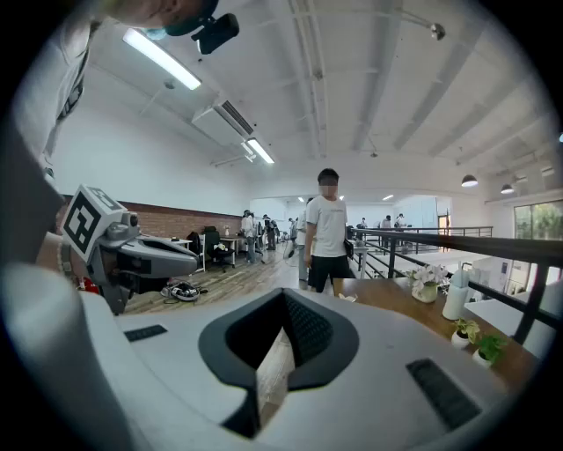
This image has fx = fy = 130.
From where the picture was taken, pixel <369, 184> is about 3.919 m away.
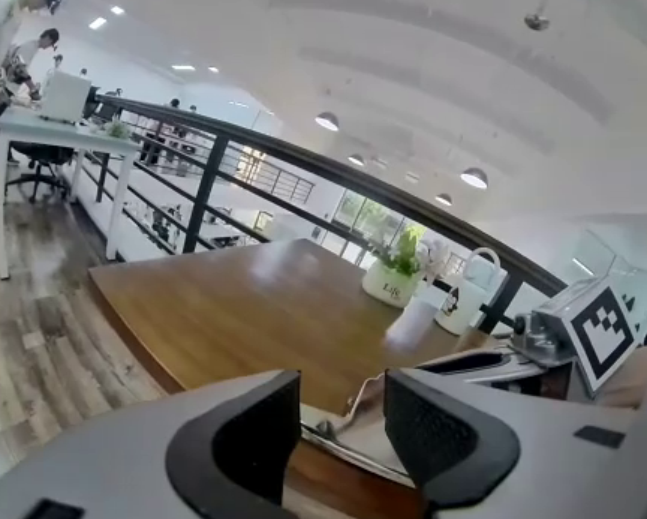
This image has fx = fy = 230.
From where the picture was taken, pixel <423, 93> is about 3.477 m away.
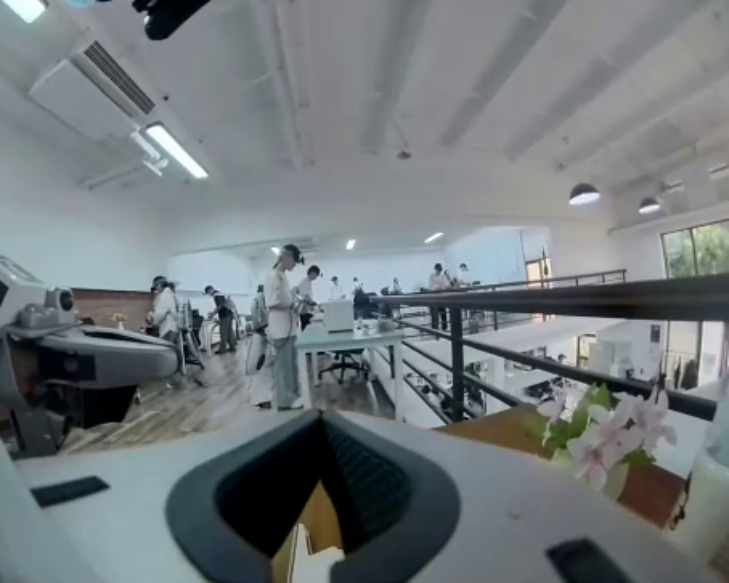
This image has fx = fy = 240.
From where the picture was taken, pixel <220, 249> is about 3.875 m away.
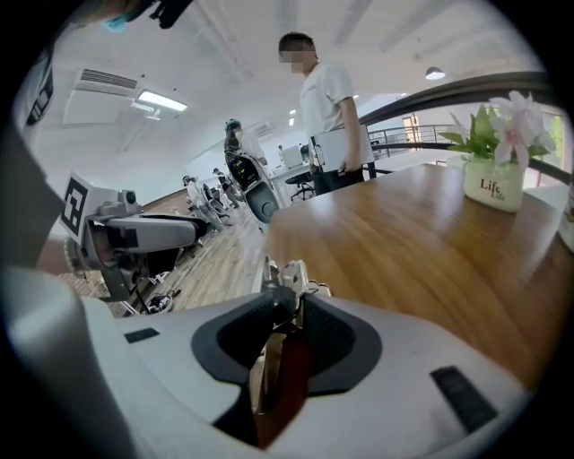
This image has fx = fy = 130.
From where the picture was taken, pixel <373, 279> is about 0.122 m away.
